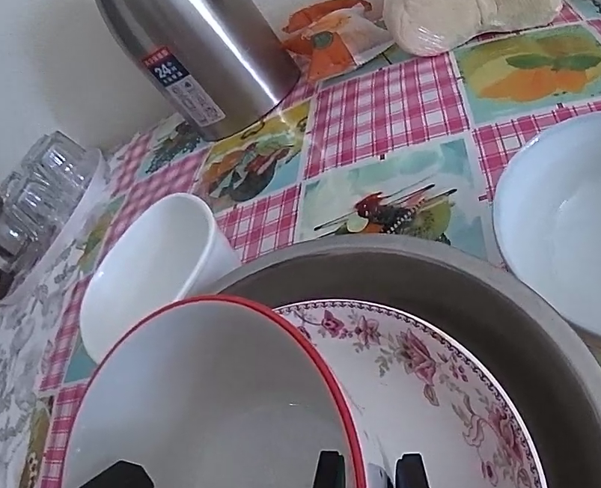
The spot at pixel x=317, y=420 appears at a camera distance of 143 mm.
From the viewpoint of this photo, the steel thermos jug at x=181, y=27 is 373 mm away.
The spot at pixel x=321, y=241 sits 190 mm from the camera.
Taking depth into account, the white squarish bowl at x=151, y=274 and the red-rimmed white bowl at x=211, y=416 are 174 mm apart.
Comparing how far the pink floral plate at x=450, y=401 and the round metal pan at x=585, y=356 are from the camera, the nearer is the round metal pan.
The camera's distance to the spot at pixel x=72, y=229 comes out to 553 mm.
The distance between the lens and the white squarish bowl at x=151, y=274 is 313 mm.
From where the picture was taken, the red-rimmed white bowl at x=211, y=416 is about 160 mm away.
